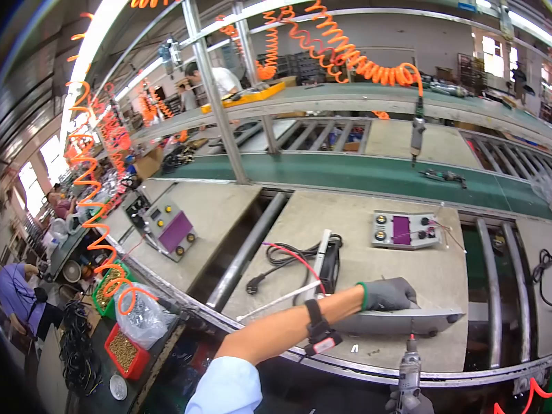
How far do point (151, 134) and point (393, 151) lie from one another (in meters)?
1.637

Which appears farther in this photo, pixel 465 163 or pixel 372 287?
pixel 465 163

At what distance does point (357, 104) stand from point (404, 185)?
0.442 m

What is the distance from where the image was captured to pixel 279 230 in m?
0.773

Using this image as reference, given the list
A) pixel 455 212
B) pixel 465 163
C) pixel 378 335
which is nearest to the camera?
pixel 378 335

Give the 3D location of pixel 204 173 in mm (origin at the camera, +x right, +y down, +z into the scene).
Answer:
(-479, -223, 1352)

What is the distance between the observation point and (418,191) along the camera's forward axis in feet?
2.493

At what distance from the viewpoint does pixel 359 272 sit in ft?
1.801

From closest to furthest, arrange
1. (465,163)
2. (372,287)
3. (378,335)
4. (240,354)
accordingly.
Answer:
(240,354), (372,287), (378,335), (465,163)

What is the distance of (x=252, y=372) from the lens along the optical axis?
0.795 feet

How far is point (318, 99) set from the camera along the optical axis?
2.139ft

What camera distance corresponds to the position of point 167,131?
1.171m

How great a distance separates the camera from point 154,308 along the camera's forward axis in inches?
21.88

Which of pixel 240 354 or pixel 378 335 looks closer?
pixel 240 354

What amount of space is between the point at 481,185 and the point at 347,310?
947 mm

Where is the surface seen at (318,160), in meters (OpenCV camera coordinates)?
(0.230, -0.256, 1.141)

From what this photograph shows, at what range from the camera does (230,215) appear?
93.0 centimetres

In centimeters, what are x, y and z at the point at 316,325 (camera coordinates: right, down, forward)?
(6.2, 19.6, 30.6)

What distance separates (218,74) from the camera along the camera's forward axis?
1774 millimetres

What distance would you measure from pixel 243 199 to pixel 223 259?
1.036 ft

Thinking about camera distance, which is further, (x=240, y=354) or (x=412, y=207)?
(x=412, y=207)

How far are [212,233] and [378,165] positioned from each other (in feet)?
2.778

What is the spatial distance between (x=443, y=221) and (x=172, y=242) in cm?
101.5
